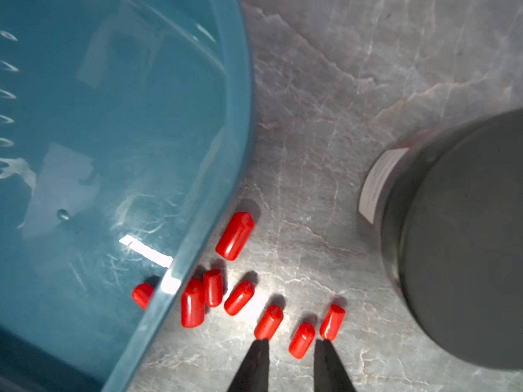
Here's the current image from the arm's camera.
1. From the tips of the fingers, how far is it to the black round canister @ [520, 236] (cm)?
The black round canister @ [520, 236] lies roughly 8.0 centimeters from the fingertips.
